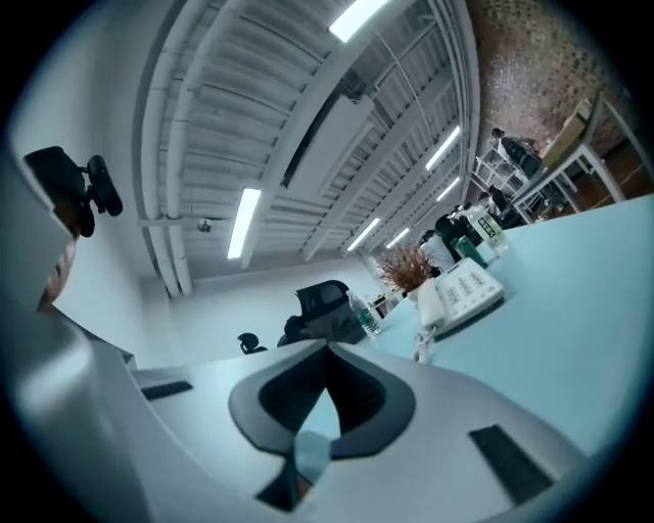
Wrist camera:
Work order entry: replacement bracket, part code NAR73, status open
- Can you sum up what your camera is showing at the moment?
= I see a fisheye view of an office with a light-coloured desk holding a white telephone, black office chairs, people in the background, and a white ceiling with long bright lights.
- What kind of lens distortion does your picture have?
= Strong fisheye distortion with dark corners
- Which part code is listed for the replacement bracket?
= NAR73
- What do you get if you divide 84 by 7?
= Dividing 84 by 7 gives 12.
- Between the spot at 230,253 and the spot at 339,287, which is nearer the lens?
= spot at 339,287
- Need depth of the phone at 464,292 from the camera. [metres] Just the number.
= 0.25
